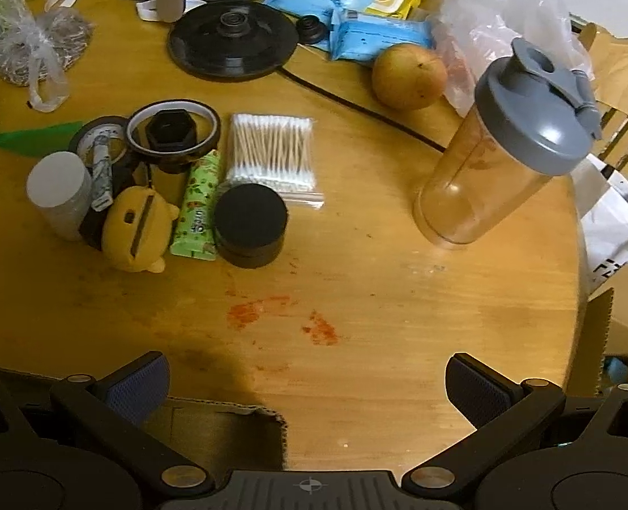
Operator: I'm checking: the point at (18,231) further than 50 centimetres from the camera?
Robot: nope
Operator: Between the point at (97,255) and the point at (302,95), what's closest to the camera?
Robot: the point at (97,255)
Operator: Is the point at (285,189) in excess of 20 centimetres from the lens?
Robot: yep
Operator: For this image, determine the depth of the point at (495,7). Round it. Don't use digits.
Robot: thirty-six centimetres
